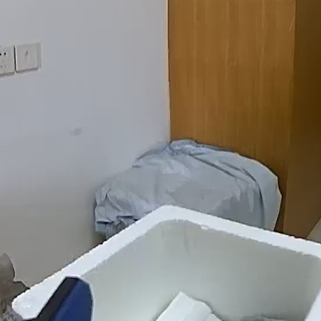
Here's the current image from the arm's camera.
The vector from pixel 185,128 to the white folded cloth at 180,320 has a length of 4.6 feet.
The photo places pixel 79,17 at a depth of 4.0 feet.
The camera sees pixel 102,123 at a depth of 4.7 feet.
